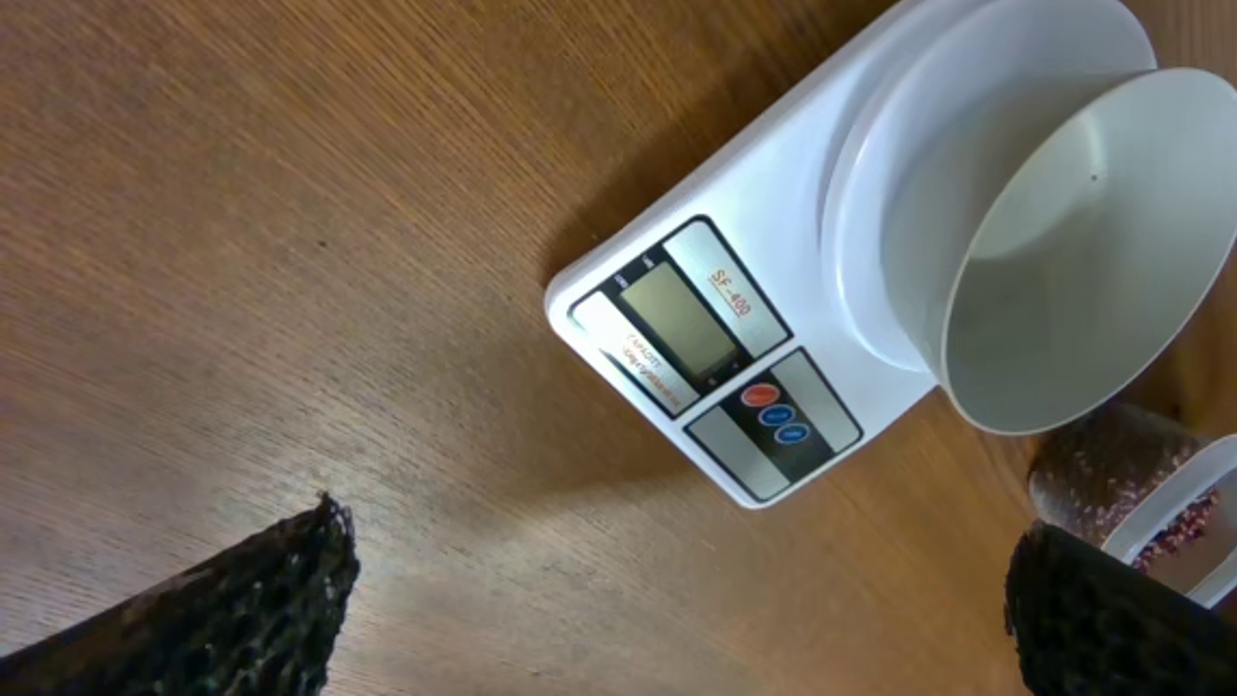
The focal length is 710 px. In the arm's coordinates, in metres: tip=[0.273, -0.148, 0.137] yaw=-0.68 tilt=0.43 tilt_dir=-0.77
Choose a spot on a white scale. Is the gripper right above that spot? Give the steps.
White scale: pixel (723, 310)
Where the gripper would land: (486, 204)
Offset right in the image ≈ 0.072 m
Offset up in the image ≈ -0.042 m
Image right, in the arm's axes = (cos(yaw), sin(yaw)) = (cos(-0.68), sin(-0.68)) = (0.778, -0.629)
Image up, in the arm's axes = (-sin(yaw), cos(yaw)) = (0.629, 0.778)
Move = offset right × image right + offset up × image up = 0.072 × (0.778, -0.629) + (-0.042) × (0.629, 0.778) = (0.030, -0.078) m
New position = tip + move = (0.273, -0.148) + (0.030, -0.078) = (0.303, -0.226) m
Length of the move = √(0.030² + (-0.078)²) = 0.084 m
Lined up (within 0.02 m)? 0.084 ≥ 0.02, so no
